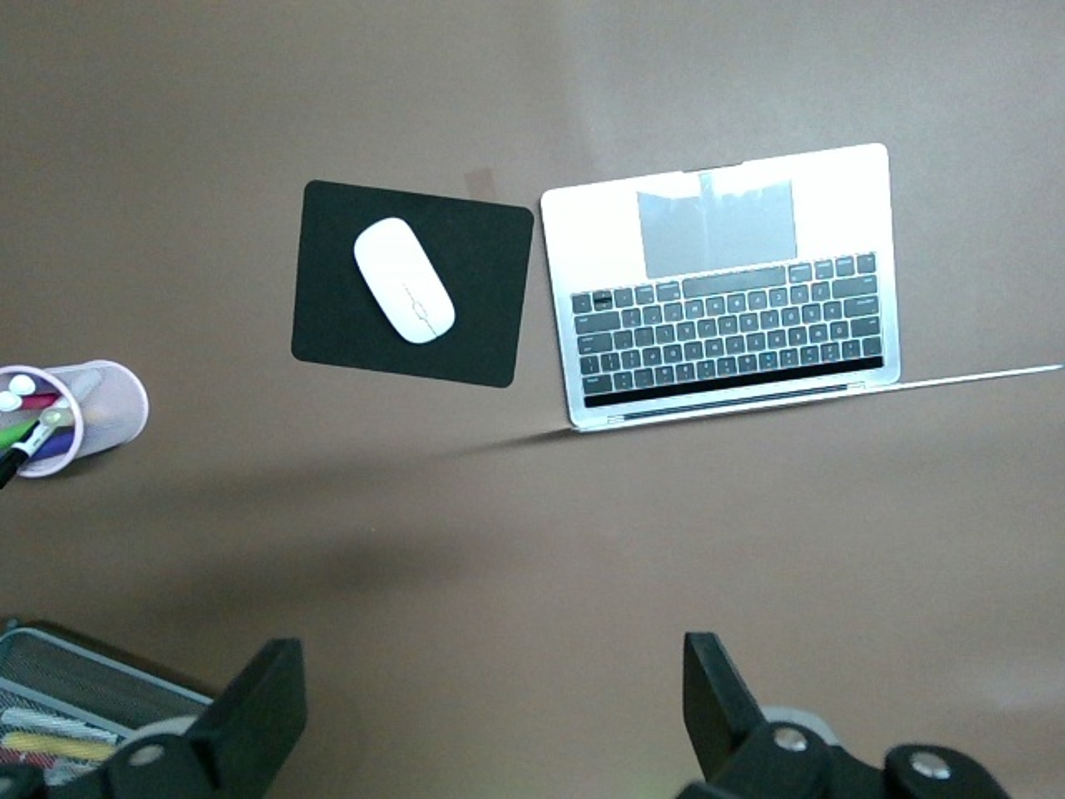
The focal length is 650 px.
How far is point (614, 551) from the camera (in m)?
0.614
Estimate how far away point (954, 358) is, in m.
0.580
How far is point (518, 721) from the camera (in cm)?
63.9
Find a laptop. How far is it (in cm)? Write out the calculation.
Position in the image: (726, 290)
Endpoints: (556, 313), (894, 265)
Span in pixels = √((894 - 556)² + (313 - 265)²) = 341 px
Actual span ≈ 30.1 cm
Depth = focal length · actual span / span in pixels = 650 · 30.1 / 341 = 57.4 cm
